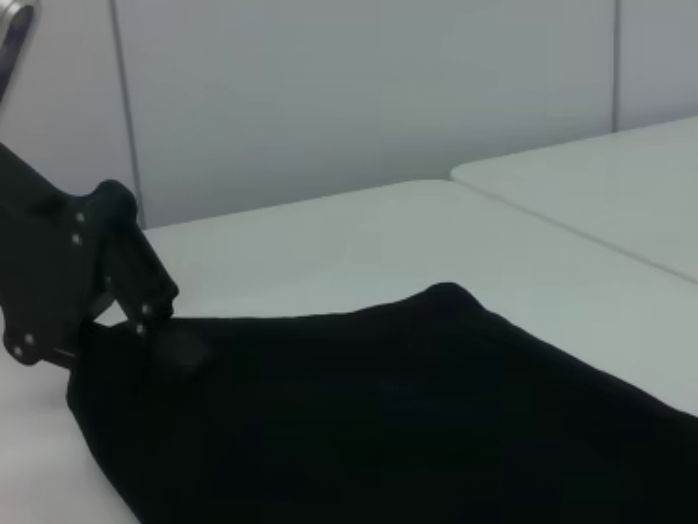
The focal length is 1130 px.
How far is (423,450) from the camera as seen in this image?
1.464 feet

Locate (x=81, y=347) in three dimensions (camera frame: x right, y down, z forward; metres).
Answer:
(-0.120, 0.038, 0.517)

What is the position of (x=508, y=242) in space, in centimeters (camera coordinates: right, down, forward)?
(9.8, -1.2, 69.4)

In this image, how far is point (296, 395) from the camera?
49.7cm

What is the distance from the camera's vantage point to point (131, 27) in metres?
0.787

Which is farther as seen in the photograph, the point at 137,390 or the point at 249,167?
the point at 249,167

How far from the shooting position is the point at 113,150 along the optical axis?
809 mm

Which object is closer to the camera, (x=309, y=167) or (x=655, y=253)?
(x=655, y=253)

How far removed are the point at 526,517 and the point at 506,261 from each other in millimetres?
278

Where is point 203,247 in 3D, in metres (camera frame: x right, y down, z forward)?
(-0.093, -0.009, 0.725)

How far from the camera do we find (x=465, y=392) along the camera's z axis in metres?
0.492

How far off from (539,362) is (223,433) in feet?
0.492

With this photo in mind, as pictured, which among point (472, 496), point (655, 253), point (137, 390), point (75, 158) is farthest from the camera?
point (75, 158)

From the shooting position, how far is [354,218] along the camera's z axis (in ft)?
2.502

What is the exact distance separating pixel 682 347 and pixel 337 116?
0.397 meters

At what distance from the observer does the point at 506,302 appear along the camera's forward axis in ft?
1.976

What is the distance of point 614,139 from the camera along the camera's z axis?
2.984ft

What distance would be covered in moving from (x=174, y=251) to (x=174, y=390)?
0.742ft

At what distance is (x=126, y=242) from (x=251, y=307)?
12.1cm

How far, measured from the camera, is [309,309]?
61.2 centimetres

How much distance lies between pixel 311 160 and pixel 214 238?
0.151 metres

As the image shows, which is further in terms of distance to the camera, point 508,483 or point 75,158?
point 75,158

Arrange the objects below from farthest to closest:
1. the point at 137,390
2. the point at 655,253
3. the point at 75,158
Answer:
1. the point at 75,158
2. the point at 655,253
3. the point at 137,390
